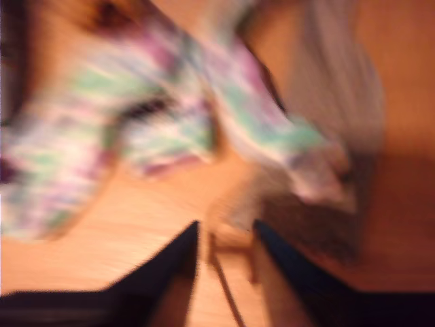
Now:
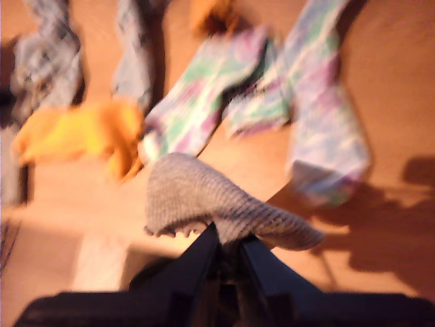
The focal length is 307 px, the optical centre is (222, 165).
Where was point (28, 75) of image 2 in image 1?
out of view
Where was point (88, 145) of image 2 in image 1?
out of view
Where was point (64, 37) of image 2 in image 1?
out of view
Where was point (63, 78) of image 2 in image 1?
out of view
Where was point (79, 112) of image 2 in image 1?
out of view
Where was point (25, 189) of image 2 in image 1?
out of view
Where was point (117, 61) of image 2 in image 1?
out of view
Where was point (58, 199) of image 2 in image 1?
out of view
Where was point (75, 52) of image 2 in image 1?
out of view
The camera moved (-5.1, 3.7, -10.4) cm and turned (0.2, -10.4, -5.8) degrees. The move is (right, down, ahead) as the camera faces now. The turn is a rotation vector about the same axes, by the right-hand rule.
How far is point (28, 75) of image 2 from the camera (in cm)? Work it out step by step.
Match in image 1: out of view, so can't triangulate
Depth by eye ≈ 41.2 cm
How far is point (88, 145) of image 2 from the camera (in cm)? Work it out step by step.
Match in image 1: out of view, so can't triangulate
Depth by eye ≈ 37.3 cm
